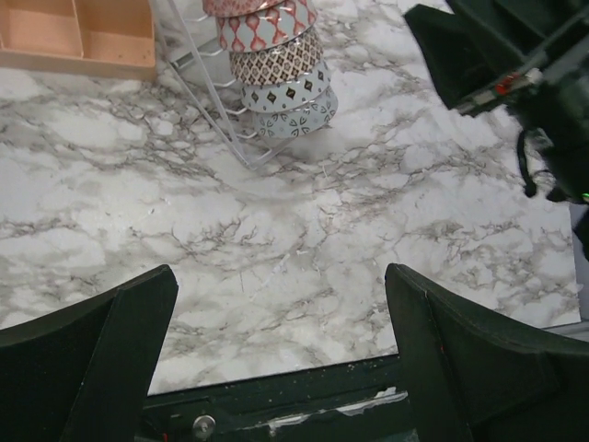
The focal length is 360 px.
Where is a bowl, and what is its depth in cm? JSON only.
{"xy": [262, 29], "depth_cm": 35.7}
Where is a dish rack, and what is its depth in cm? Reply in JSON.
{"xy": [252, 149], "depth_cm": 53.8}
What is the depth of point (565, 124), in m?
0.252
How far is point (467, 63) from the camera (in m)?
0.279
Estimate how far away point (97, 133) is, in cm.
47.0
